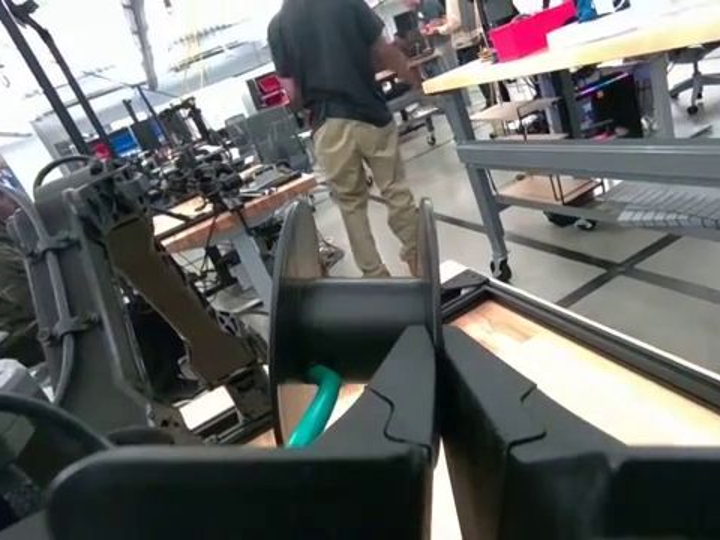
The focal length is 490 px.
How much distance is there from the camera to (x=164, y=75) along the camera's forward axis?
4461 millimetres

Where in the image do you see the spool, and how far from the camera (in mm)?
(351, 323), 120 mm

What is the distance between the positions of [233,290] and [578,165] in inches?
70.51

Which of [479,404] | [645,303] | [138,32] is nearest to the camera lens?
[479,404]

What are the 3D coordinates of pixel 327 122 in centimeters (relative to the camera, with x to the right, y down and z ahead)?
(-13.7, -63.7, 210.1)

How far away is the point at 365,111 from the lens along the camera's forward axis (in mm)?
2089

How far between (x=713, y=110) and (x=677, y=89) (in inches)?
12.29

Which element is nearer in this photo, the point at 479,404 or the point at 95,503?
the point at 95,503

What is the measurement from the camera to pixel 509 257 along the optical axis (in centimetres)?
259.6

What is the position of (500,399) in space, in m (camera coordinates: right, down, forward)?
(0.021, 0.019, 0.071)

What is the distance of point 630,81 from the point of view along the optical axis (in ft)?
9.85

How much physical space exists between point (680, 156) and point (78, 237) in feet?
4.33

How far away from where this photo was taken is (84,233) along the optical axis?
335 mm

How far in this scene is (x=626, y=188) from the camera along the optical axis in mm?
1625

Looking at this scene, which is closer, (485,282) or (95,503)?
(95,503)

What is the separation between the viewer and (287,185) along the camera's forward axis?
2.11 metres

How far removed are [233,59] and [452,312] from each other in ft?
15.11

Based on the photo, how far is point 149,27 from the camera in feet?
14.12
